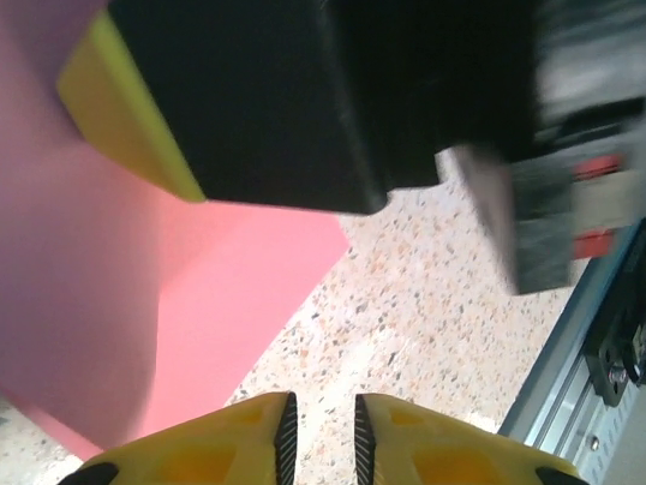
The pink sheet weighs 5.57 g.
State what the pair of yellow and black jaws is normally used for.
They are normally used for gripping and holding objects.
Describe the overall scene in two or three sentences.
A close-up view looks past two yellow gripper fingers with black ridged tips toward a pale speckled surface. A pink sheet covers much of the left side, and a blurry black object with a yellow part fills the top. A metal rail-like structure with black fittings runs along the right edge.
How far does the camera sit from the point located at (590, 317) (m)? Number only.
0.319
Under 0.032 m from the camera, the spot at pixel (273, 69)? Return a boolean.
False
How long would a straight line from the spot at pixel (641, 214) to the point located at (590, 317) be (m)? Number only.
0.295
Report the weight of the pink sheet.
The pink sheet weighs 5.57 g.
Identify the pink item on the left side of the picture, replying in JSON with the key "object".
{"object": "pink sheet"}
